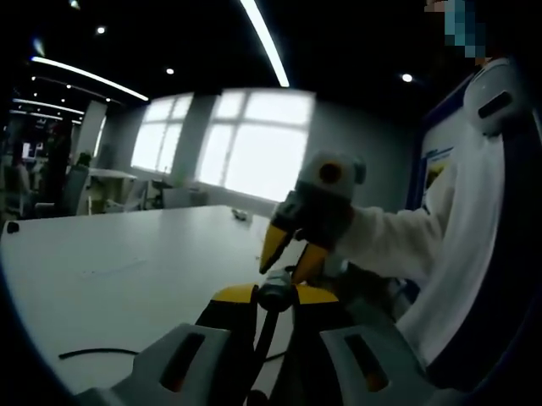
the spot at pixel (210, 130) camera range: 2.675 m
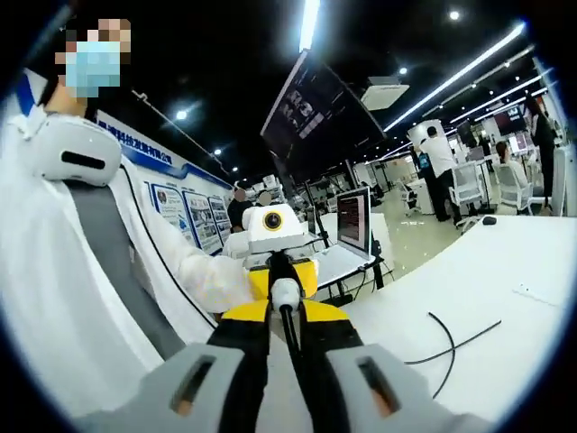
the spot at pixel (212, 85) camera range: 1.811 m
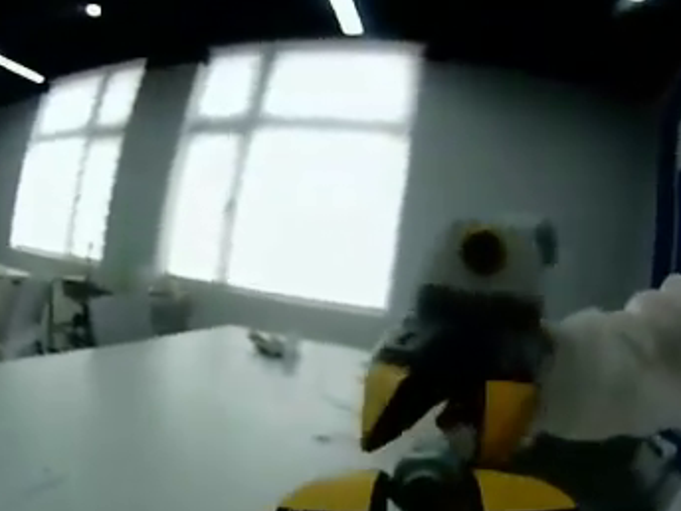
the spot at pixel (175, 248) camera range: 2.836 m
